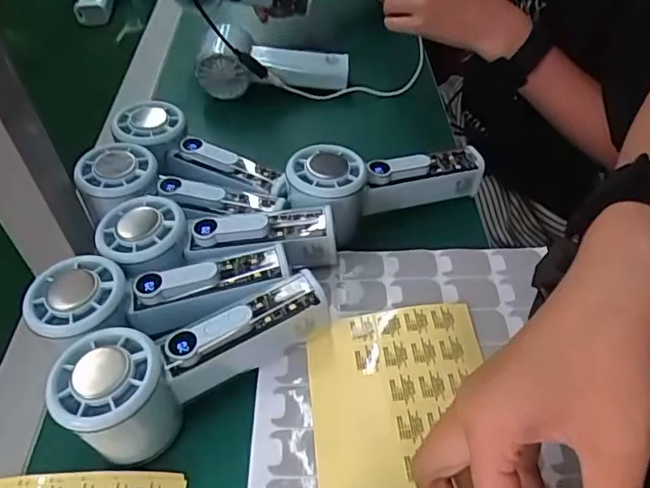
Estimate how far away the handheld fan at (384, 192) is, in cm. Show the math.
Endpoints: (283, 173), (482, 177)
Physical span ≈ 15.1 cm
Apparent span = √((482 − 283)² + (177 − 173)²) = 199 px
Focal length ≈ 550 px
Depth = focal length × physical span ÷ apparent span = 550 × 15.1 ÷ 199 = 41.7 cm
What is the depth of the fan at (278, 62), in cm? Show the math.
Endpoints: (195, 62), (349, 61)
Physical span ≈ 16.0 cm
Apparent span = √((349 − 195)² + (62 − 61)²) = 154 px
Depth = focal length × physical span ÷ apparent span = 550 × 16.0 ÷ 154 = 57.1 cm
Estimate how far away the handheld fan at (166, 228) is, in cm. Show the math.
Endpoints: (95, 237), (334, 227)
Physical span ≈ 16.0 cm
Apparent span = √((334 − 95)² + (237 − 227)²) = 239 px
Depth = focal length × physical span ÷ apparent span = 550 × 16.0 ÷ 239 = 36.8 cm
